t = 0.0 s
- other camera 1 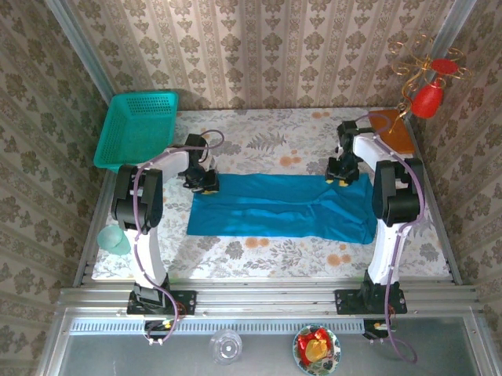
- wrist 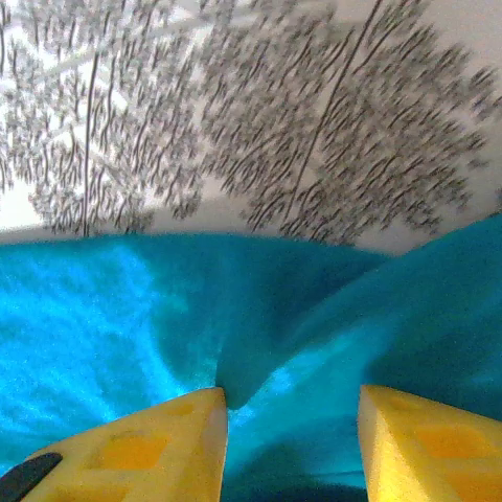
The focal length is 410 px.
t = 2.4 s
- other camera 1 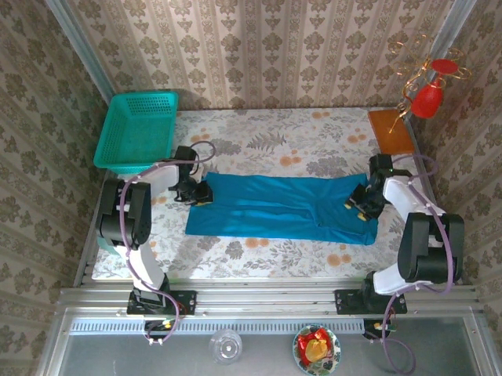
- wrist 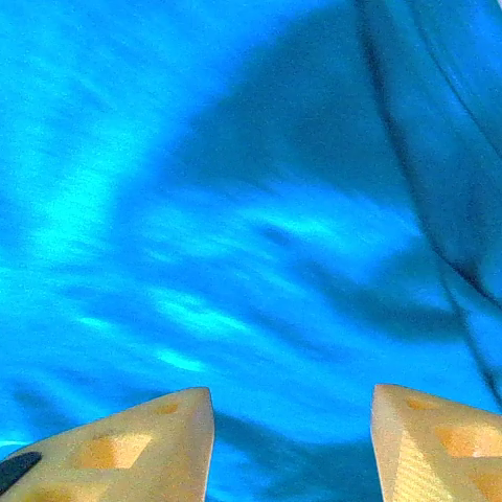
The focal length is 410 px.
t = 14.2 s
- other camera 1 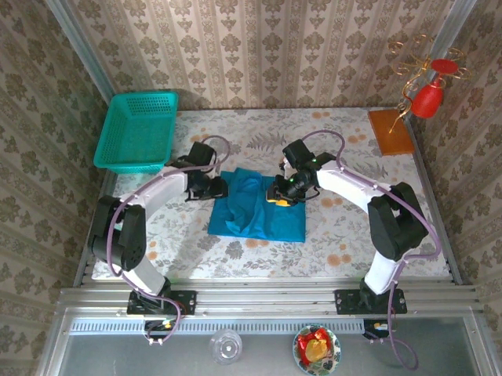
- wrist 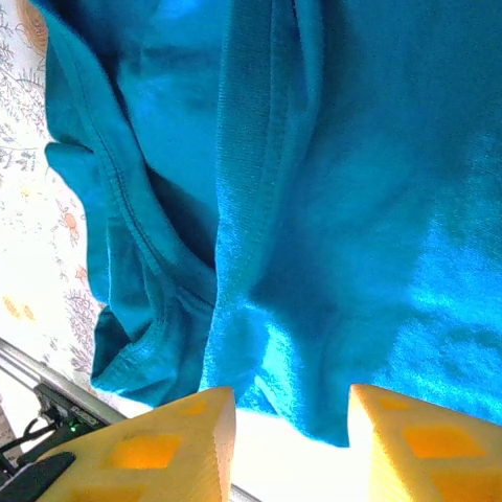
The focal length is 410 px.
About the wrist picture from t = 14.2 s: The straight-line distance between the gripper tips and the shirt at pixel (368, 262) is six centimetres.
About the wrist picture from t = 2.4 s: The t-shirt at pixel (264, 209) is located five centimetres from the end effector's fingertips.
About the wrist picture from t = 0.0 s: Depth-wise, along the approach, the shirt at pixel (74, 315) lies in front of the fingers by two centimetres.
